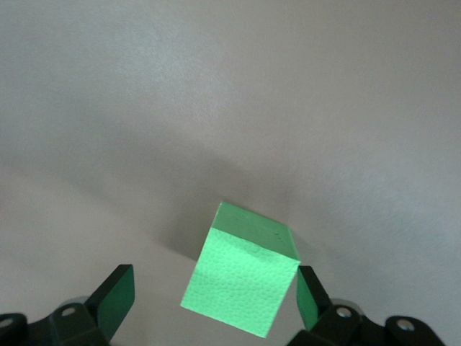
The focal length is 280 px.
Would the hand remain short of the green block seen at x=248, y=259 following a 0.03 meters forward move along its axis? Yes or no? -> no
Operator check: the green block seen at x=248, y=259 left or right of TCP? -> right
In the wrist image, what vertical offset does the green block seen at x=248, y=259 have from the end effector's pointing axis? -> 0.009 meters up
